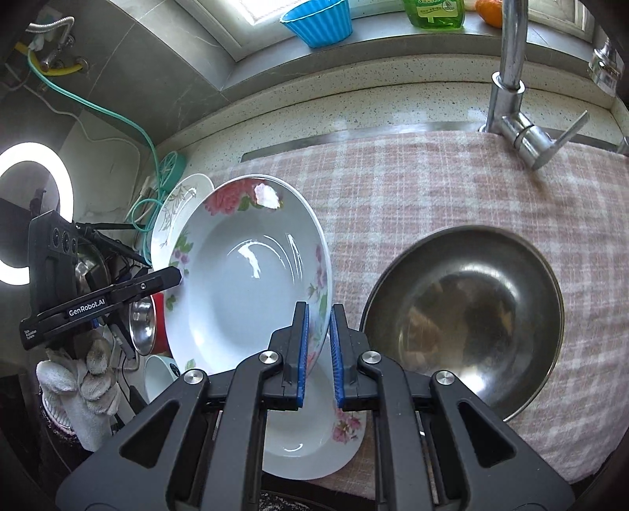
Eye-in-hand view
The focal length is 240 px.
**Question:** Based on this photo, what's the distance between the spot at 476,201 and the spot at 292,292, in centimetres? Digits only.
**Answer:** 19.3

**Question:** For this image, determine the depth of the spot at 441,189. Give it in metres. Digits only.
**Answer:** 0.215

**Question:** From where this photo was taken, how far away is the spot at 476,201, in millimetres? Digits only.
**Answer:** 196

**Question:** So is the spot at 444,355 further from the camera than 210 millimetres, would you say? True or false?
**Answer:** False

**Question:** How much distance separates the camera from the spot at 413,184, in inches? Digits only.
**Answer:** 9.1

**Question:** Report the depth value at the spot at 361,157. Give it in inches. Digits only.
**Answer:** 10.5

